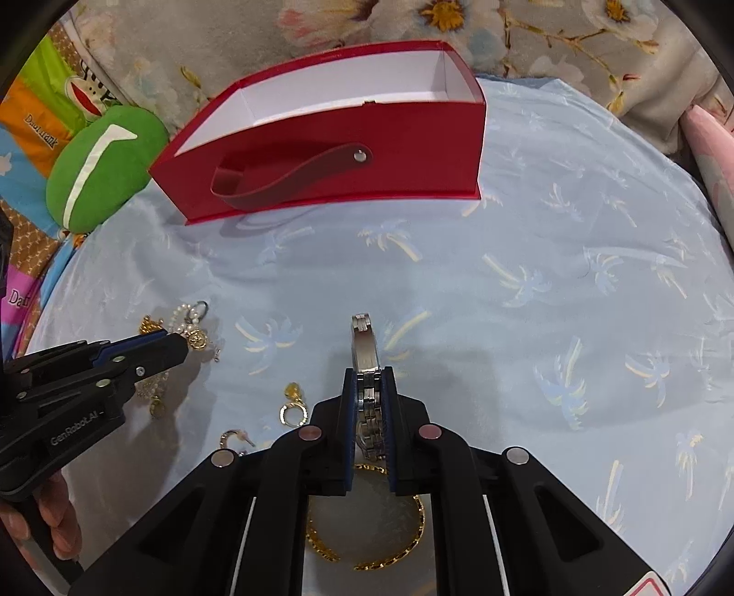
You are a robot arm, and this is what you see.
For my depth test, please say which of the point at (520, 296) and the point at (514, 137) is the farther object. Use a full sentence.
As for the point at (520, 296) and the point at (514, 137), the farther away is the point at (514, 137).
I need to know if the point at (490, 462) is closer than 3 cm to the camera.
no
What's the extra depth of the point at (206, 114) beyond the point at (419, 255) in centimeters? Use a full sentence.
The depth of the point at (206, 114) exceeds that of the point at (419, 255) by 7.8 cm.
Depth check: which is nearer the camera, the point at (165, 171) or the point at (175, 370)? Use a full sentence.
Between the point at (165, 171) and the point at (175, 370), the one closer to the camera is the point at (175, 370).
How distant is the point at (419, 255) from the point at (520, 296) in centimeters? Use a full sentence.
Going straight from the point at (520, 296) to the point at (419, 255) covers 7.5 cm.
